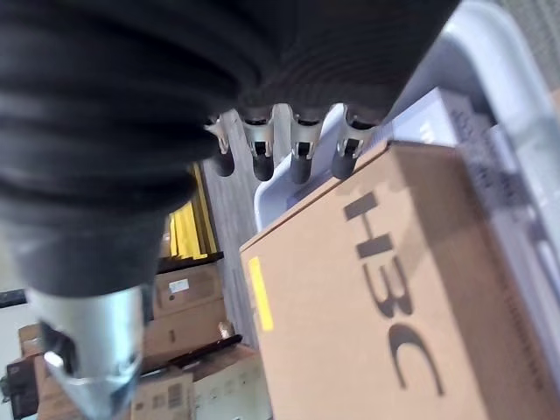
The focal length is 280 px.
Looking through the camera, the point at column 401, row 307 is about 19.3cm away.
Along the optical axis, the point at column 336, row 222 lies beyond the point at column 126, row 392 by 12.9cm.
The image puts the point at column 138, row 28 at a depth of 4.8cm.
The point at column 462, row 239 is at a depth of 18.8cm.
From the viewpoint of this photo, the point at column 372, row 306 is 21.1cm away.
The direct distance between the point at column 138, row 28 and the point at column 126, row 392 works out to 11.4cm.
The camera depth at the point at column 142, row 302 is 9.2cm.
Measured point to point, the point at column 401, row 307 and the point at column 372, row 306 are 2.3cm apart.
